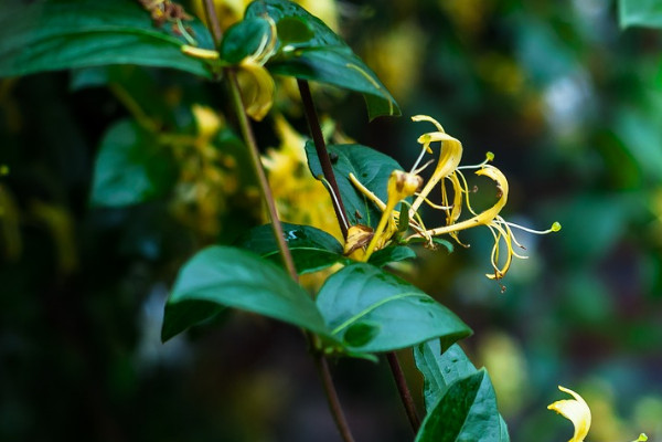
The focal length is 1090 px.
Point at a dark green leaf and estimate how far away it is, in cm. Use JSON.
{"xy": [243, 288], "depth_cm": 27.7}
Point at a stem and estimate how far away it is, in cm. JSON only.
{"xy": [343, 228], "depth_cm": 35.0}
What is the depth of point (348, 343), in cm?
30.0
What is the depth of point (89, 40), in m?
0.34
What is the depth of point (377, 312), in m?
0.31
